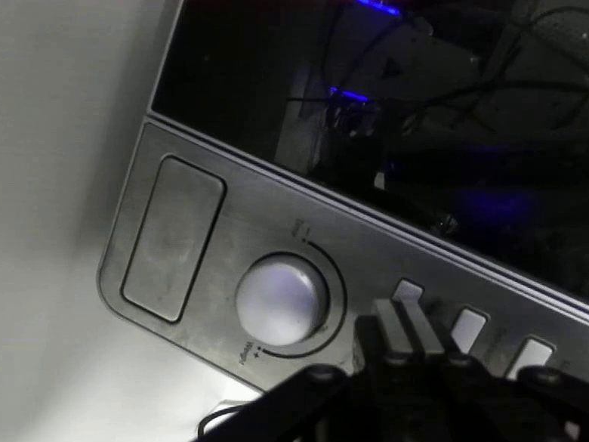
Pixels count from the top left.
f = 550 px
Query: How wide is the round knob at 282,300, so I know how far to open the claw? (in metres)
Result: ~0.033 metres
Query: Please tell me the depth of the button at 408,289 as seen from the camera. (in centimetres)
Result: ~18.4 centimetres
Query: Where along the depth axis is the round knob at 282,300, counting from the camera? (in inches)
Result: ~7.4 inches
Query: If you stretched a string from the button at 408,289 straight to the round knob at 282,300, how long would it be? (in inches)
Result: ~1.7 inches
